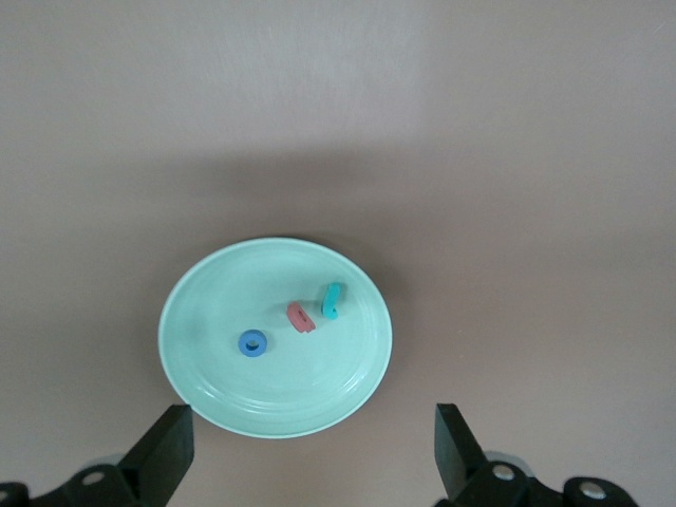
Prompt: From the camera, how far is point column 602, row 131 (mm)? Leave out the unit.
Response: 344

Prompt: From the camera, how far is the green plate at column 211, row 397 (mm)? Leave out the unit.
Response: 377

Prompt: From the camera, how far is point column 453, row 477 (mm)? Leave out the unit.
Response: 124

